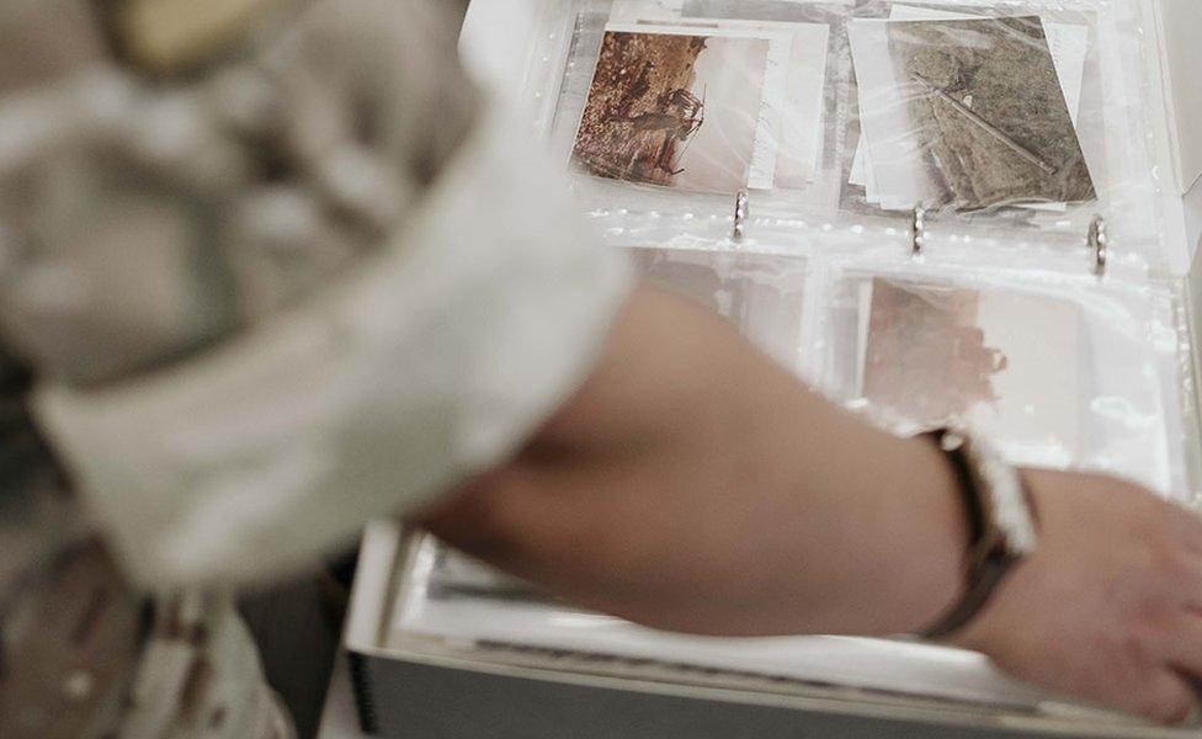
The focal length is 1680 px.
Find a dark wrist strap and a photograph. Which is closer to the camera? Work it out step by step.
Dark wrist strap: pixel (980, 545), depth ≈ 59.8 cm
Photograph: pixel (973, 362), depth ≈ 86.2 cm
Depths: 59.8 < 86.2
Answer: dark wrist strap
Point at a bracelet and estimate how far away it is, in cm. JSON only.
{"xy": [985, 525], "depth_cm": 59.6}
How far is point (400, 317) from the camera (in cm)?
41.1
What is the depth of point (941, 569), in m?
0.60
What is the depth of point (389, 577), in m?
0.79
